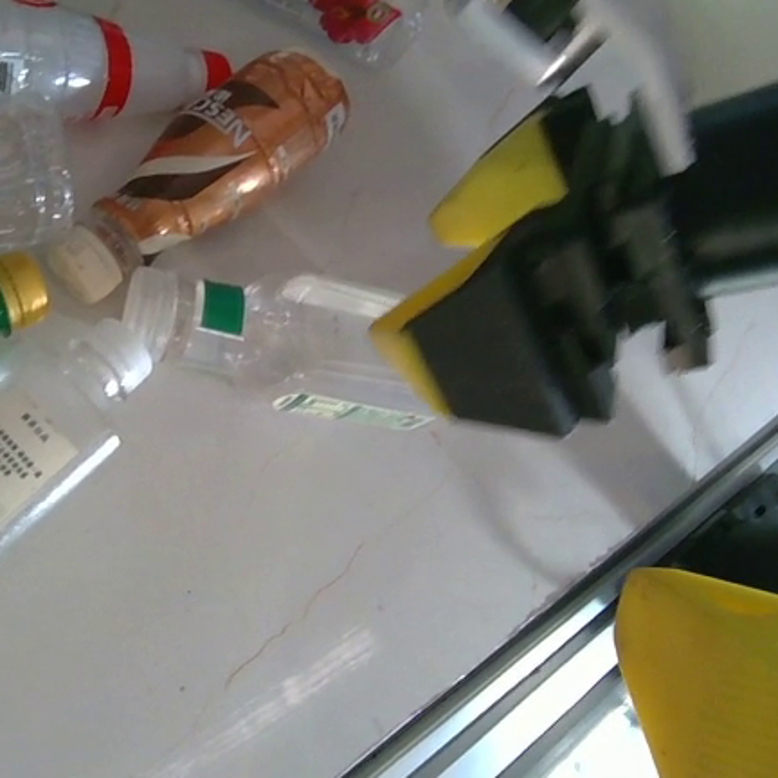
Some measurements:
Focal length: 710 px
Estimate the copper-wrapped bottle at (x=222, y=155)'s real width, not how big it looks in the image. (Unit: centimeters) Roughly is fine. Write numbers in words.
five centimetres
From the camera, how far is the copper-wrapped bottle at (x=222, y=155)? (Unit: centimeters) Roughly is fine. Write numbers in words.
thirty-two centimetres
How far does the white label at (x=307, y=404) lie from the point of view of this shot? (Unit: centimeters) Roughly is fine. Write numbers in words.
thirty-three centimetres
